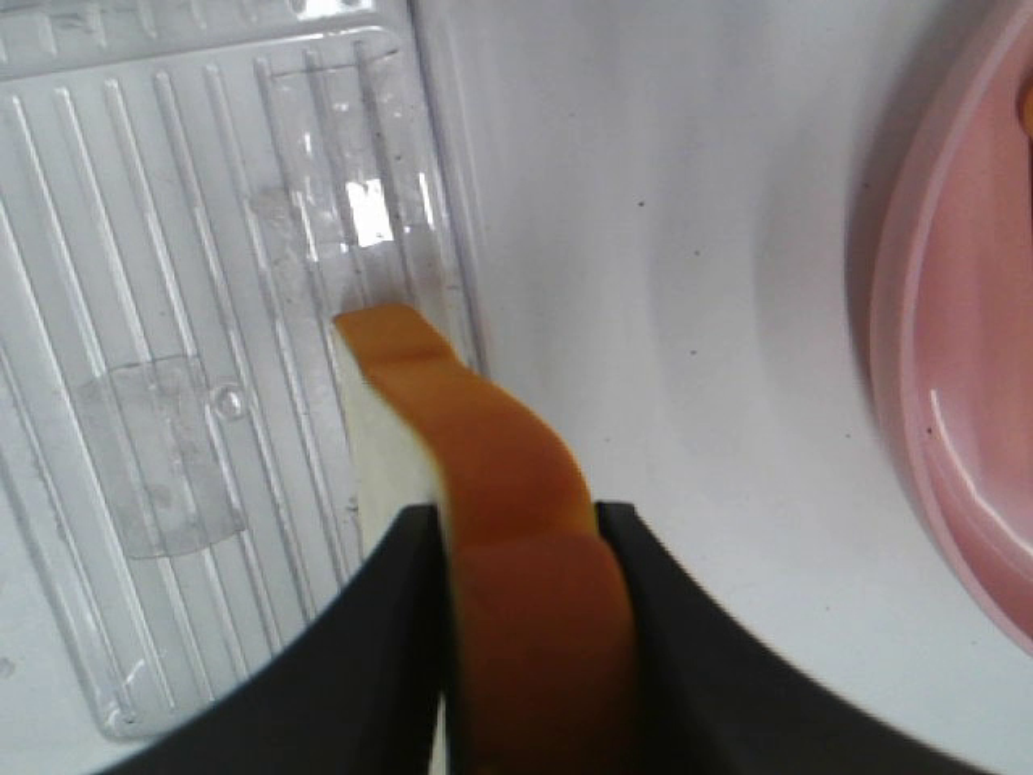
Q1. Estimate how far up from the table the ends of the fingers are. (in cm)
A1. 8.3

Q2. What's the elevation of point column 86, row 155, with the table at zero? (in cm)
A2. 0.0

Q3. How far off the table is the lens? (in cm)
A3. 19.1

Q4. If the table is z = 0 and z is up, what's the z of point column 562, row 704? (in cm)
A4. 12.3

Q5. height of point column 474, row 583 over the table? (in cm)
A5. 11.3

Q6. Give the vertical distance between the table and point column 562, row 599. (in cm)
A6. 11.5

